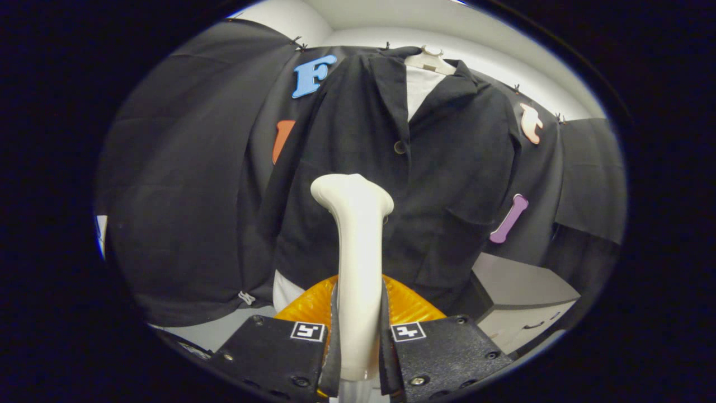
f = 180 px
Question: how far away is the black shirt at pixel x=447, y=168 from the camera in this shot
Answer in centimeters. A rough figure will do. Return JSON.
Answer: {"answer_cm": 25}

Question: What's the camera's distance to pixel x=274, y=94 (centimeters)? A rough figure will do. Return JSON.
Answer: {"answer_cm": 66}

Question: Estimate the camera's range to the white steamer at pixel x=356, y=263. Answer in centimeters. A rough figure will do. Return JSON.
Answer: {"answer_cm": 11}

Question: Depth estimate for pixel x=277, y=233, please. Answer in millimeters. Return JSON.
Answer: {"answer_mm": 298}

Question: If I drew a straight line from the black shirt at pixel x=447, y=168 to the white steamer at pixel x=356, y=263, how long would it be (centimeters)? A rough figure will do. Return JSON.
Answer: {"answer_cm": 22}

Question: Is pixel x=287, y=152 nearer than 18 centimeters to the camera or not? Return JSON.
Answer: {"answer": false}

